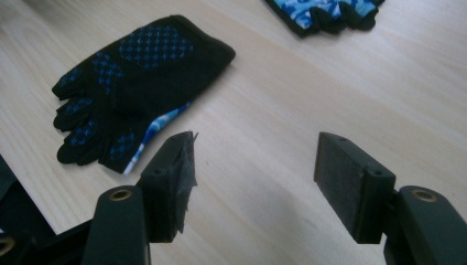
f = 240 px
A ruler laid along the black glove would read about 13.3 centimetres.
